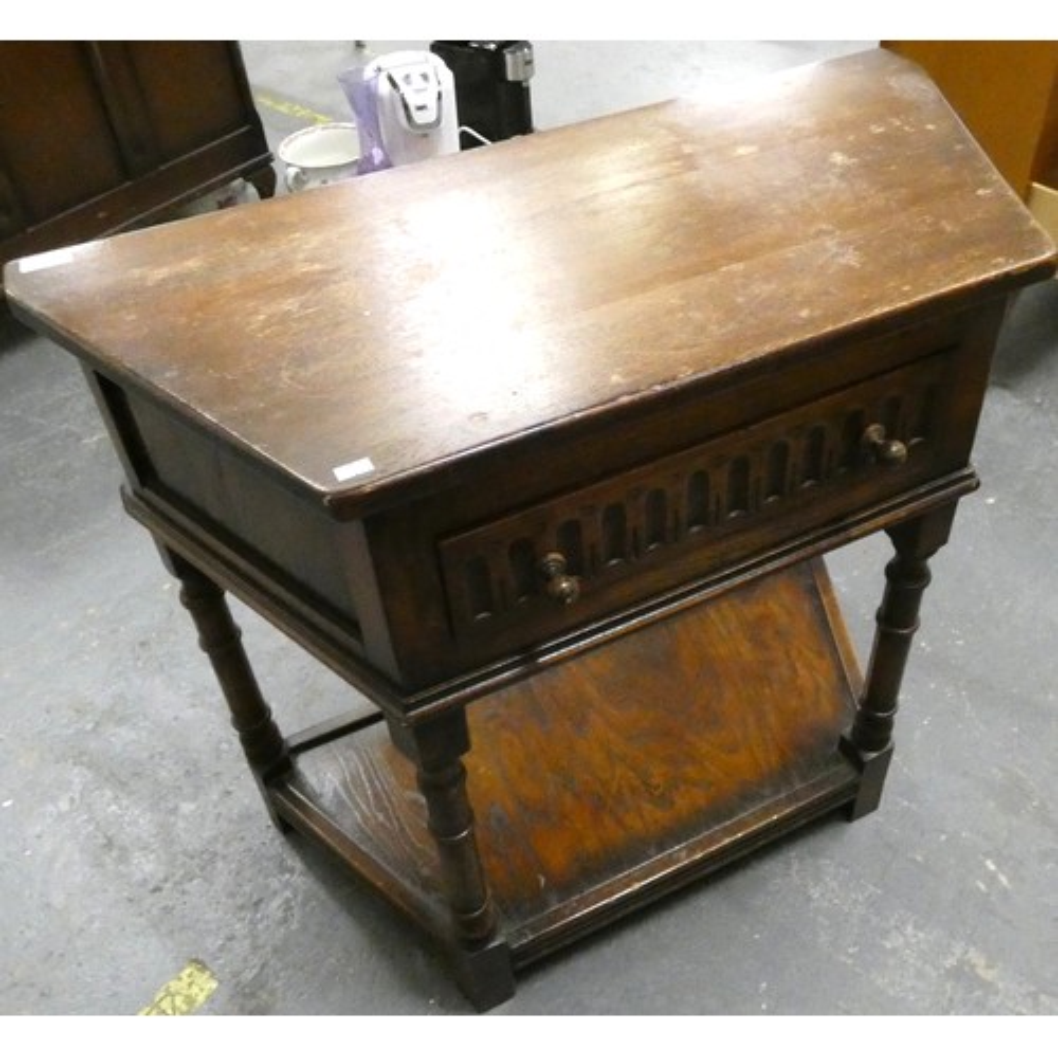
[request] Estimate how far the table drawer located at column 703, row 506 lies from the lower shelf located at column 612, row 764 in the physical scene. Use m. Round it.
[reply] 0.5
[request] Given the table drawer and the lower shelf, return the one farther from the camera.
[reply] lower shelf
[request] The turned wooden leg located at column 891, row 652 to the surface at column 269, row 745, how far, in m? Round it.
[reply] 0.7
[request] Would the surface at column 807, row 246 be farther from the viewpoint than the turned wooden leg located at column 891, row 652?
[reply] nope
[request] So how far away from us is the surface at column 390, row 348 in this picture, in m? Round it.
[reply] 1.4
[request] Straight-line distance, the surface at column 111, row 305 to the surface at column 390, row 348, in m? Round it.
[reply] 0.3
